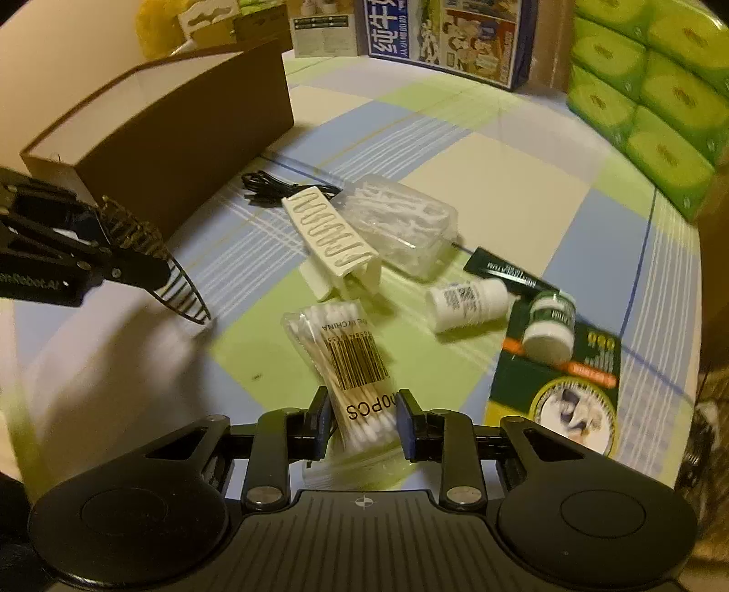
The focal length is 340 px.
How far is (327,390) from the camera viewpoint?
0.136 metres

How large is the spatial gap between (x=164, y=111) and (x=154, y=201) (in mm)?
78

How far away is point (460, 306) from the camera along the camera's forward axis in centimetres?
19.1

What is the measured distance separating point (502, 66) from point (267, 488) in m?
0.566

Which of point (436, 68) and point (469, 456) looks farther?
point (436, 68)

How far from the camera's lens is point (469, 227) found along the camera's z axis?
25.6cm

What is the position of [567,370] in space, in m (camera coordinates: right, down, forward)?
(0.128, 0.035, 0.186)

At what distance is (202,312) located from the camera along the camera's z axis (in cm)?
22.1

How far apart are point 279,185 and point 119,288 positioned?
0.565ft

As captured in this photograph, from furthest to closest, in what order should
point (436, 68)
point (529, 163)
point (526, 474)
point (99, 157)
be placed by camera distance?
1. point (436, 68)
2. point (529, 163)
3. point (99, 157)
4. point (526, 474)

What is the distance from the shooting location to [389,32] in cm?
43.5

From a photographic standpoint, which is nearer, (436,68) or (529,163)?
(529,163)

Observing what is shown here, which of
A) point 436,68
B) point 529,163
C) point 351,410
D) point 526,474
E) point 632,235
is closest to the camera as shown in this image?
point 526,474

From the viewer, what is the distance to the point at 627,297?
0.211m

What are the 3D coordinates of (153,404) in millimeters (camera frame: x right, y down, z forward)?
(-141, 59, 189)

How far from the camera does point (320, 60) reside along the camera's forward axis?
20.19 inches

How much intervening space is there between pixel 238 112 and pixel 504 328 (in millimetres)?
309

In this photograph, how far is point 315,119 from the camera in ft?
1.211

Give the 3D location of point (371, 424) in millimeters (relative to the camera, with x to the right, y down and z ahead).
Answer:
(3, 45, 134)

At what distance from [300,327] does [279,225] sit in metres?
0.152

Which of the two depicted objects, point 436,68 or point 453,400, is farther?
point 436,68

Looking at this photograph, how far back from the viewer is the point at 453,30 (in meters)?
0.373

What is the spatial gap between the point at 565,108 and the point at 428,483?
1.774ft
